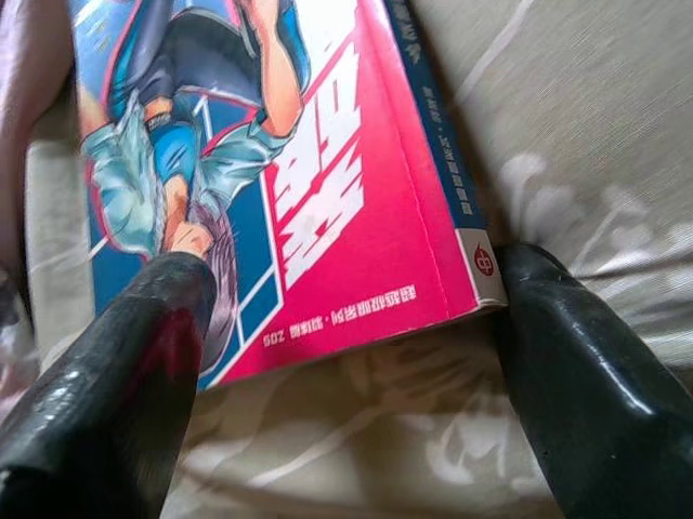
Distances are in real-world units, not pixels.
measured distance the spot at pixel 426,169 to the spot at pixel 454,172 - 0.7 cm
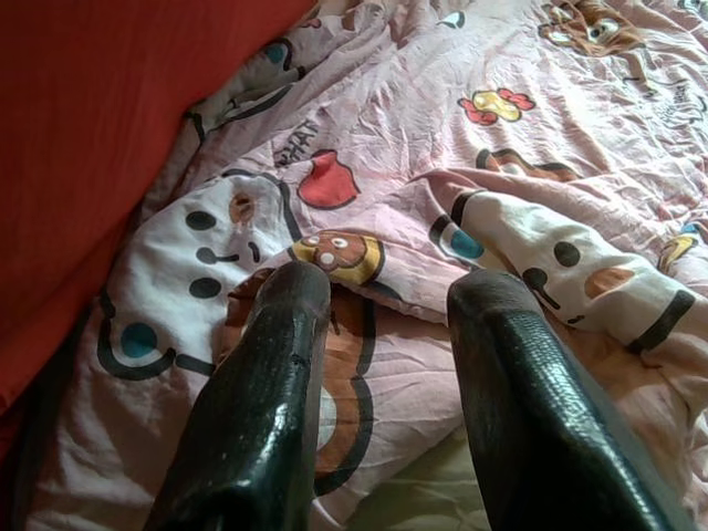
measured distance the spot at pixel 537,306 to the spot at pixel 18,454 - 39.7 cm
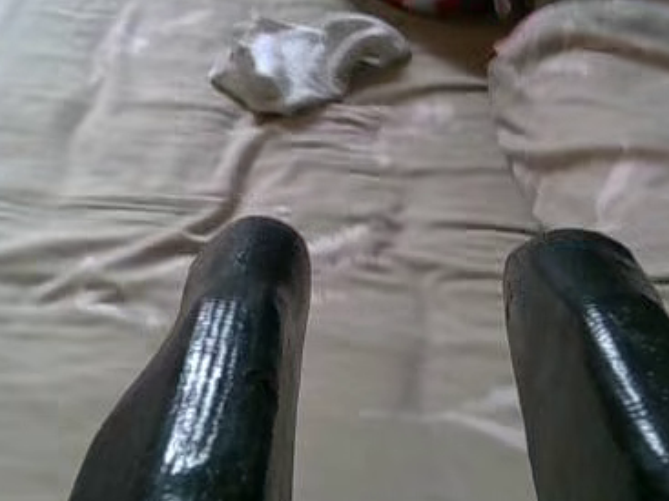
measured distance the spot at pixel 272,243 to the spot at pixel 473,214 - 54.7 cm
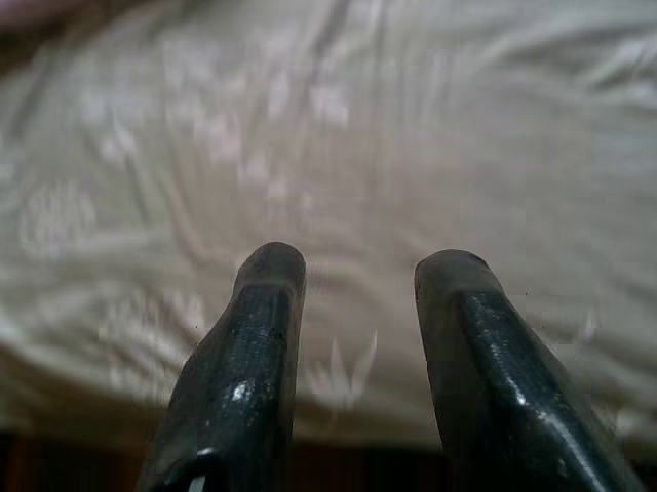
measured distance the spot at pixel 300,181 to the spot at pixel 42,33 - 25.3 cm
